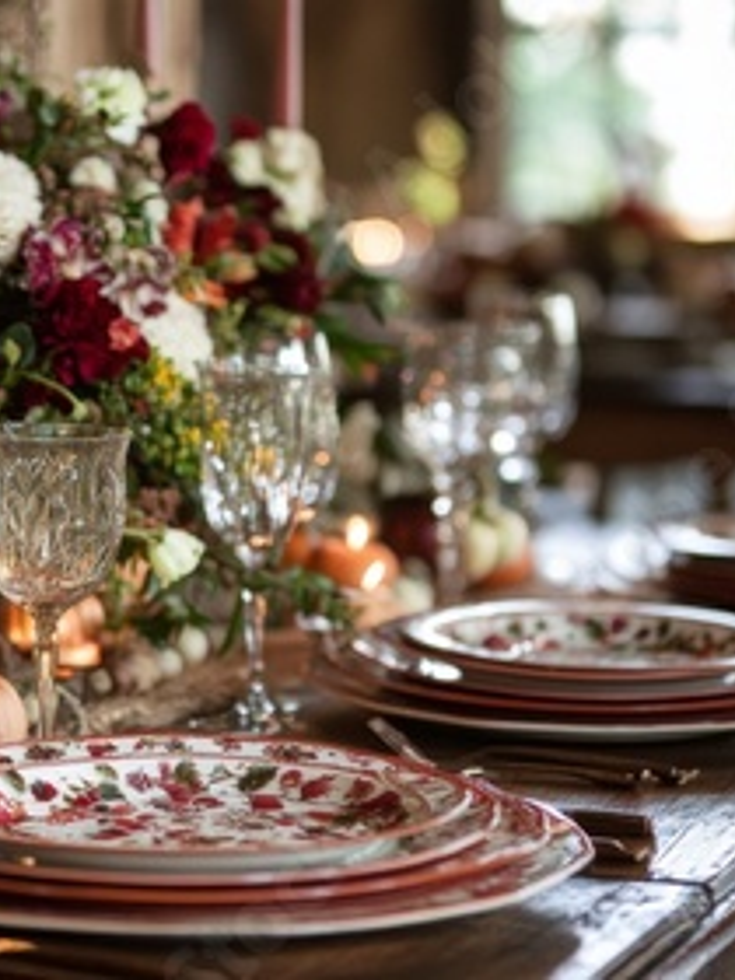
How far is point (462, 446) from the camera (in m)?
2.217
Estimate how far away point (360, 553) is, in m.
2.094
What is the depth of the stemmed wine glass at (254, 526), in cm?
169.9
